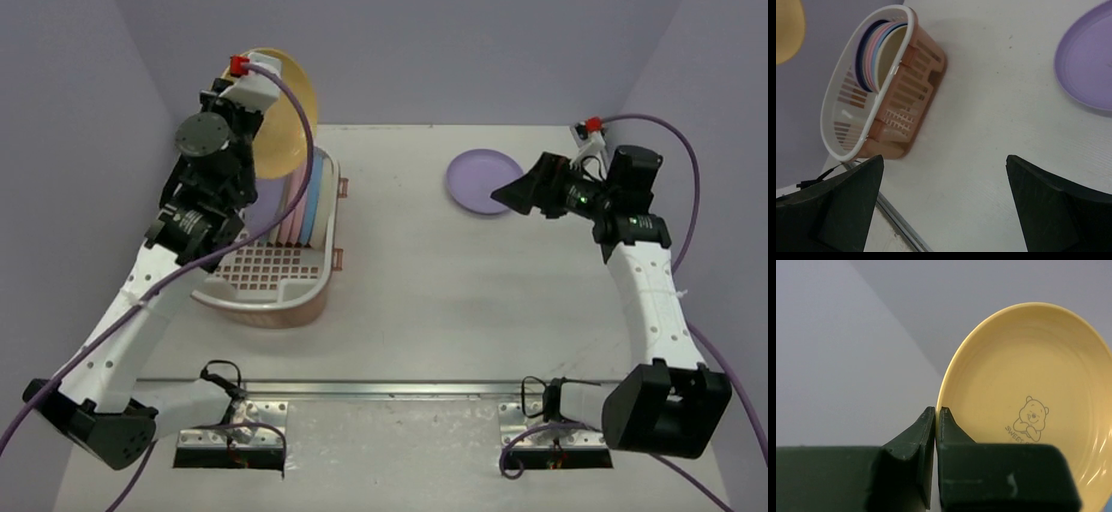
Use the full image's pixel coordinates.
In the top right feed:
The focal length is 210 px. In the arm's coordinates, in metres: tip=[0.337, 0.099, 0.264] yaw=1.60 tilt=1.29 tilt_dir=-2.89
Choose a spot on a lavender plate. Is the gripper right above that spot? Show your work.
Lavender plate: pixel (1091, 63)
Going straight down, the gripper lands at: (1042, 185)
Offset right in the image ~ 0.116 m
Offset up in the image ~ 0.192 m
Image right, in the arm's axes = (cos(yaw), sin(yaw)) = (cos(1.60), sin(1.60)) = (-0.029, 1.000)
Image up, in the arm's axes = (-sin(yaw), cos(yaw)) = (-1.000, -0.029)
Move = offset right * image right + offset up * image up = 0.116 * (-0.029, 1.000) + 0.192 * (-1.000, -0.029) = (-0.195, 0.110) m
Goal = tip + move = (0.337, 0.099) + (-0.195, 0.110) = (0.142, 0.209) m
Distance to move = sqrt((-0.195)**2 + 0.110**2) = 0.224 m
Lined up (within 0.02 m)? 0.224 >= 0.02, so no
